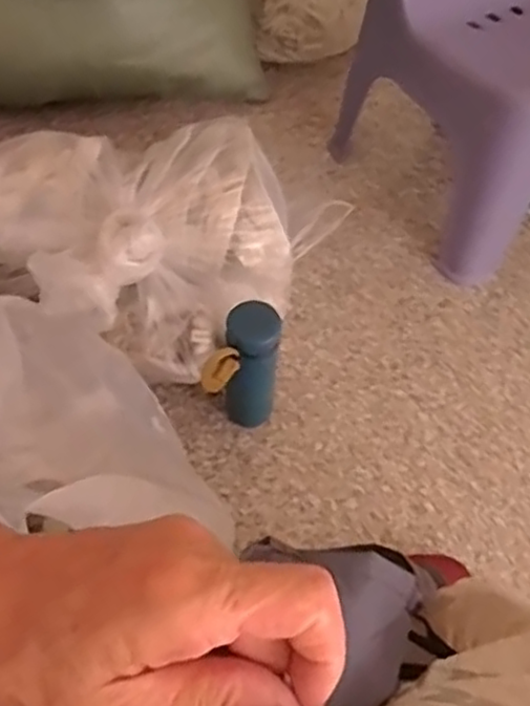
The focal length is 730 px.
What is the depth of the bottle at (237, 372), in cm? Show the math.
Opposite edges: (255, 300), (238, 426)
Real size ≈ 16.1 cm
Size in the image = √((255 - 238)² + (426 - 300)²) = 127 px
Depth = focal length × real size / size in the image = 730 × 16.1 / 127 = 92.5 cm
